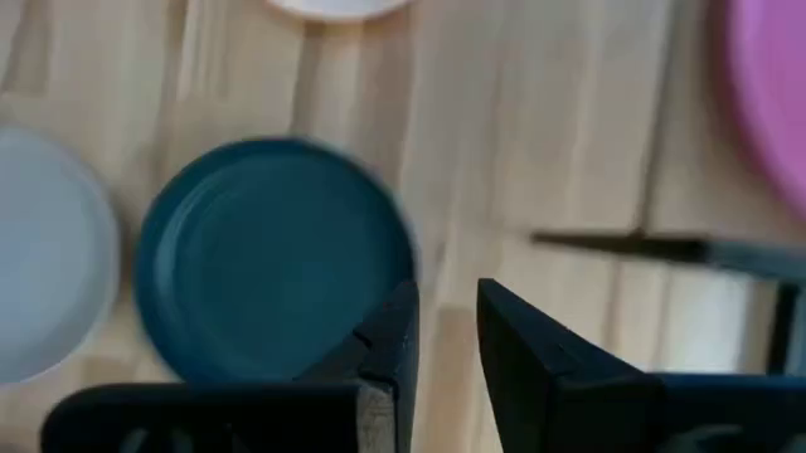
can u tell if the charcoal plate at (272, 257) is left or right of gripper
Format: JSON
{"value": "left"}
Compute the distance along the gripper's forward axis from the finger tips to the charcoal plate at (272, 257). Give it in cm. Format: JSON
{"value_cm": 18.3}
